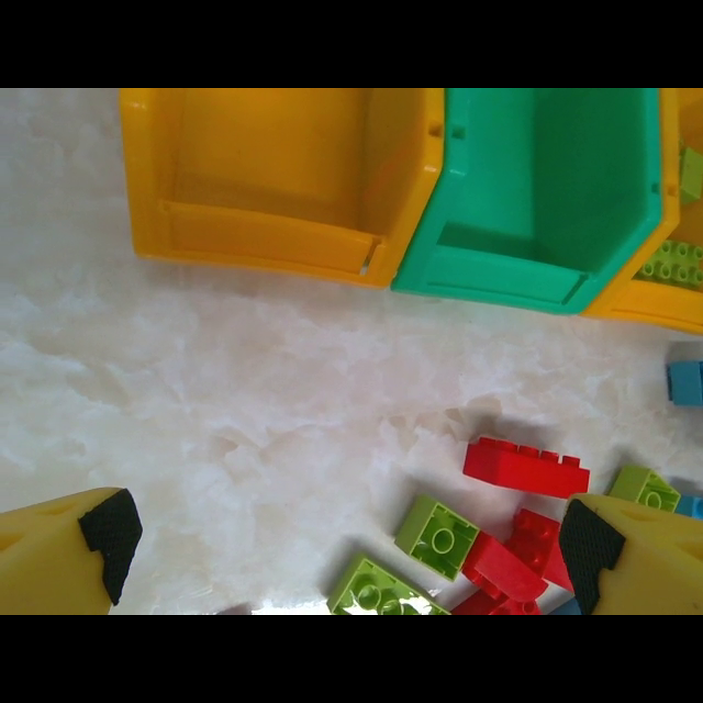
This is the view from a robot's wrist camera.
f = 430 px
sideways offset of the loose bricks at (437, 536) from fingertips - Right 49 mm.
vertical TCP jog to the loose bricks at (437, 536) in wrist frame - Down 120 mm.
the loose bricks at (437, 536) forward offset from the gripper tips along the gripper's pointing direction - 99 mm.
